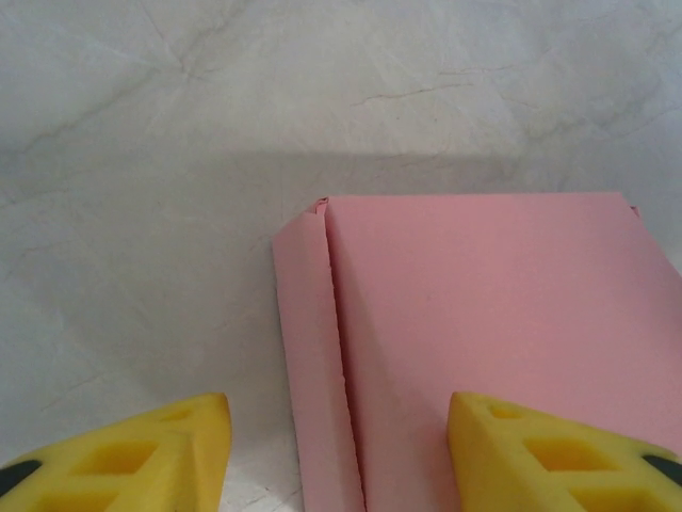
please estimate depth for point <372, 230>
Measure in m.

0.118

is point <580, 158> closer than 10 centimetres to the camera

No.

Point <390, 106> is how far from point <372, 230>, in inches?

3.5

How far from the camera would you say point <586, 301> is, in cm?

13.7

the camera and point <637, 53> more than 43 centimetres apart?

No.

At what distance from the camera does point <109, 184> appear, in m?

0.132

